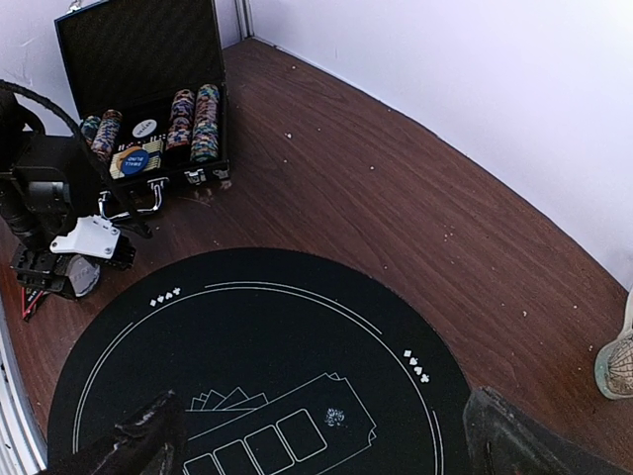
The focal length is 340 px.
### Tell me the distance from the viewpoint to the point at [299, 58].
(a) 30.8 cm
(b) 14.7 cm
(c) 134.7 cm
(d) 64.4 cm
d

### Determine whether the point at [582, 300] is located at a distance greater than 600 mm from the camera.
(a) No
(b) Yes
a

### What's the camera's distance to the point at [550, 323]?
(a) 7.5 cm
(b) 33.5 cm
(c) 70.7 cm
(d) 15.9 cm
b

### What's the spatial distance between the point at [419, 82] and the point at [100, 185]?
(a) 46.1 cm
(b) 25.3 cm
a

